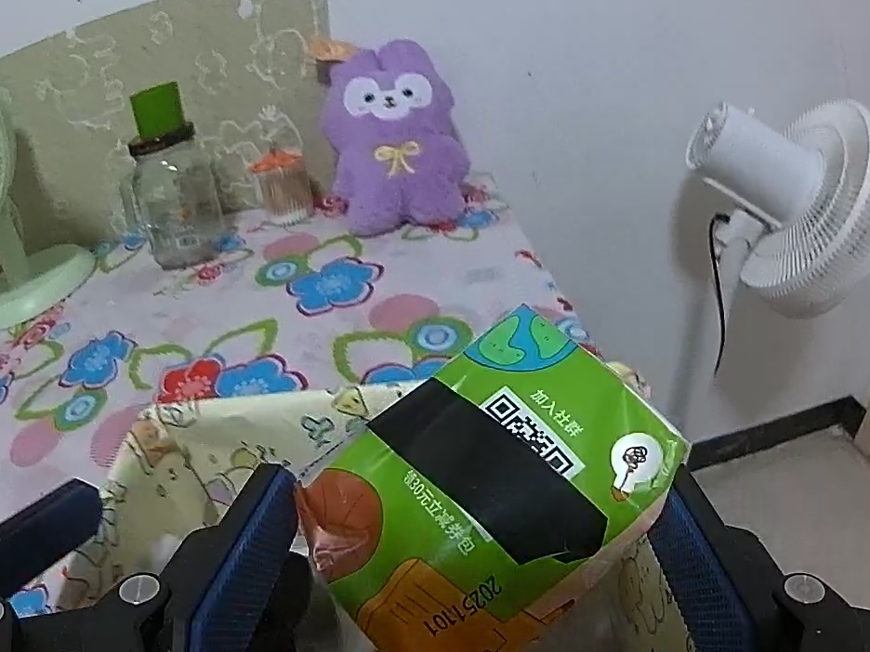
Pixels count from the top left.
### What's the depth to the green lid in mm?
Estimated at 465 mm.

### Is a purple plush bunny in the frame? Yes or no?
Yes.

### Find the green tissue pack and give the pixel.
x=505, y=497

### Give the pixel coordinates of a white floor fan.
x=811, y=200

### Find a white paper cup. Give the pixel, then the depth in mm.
No white paper cup in view, so I can't say.

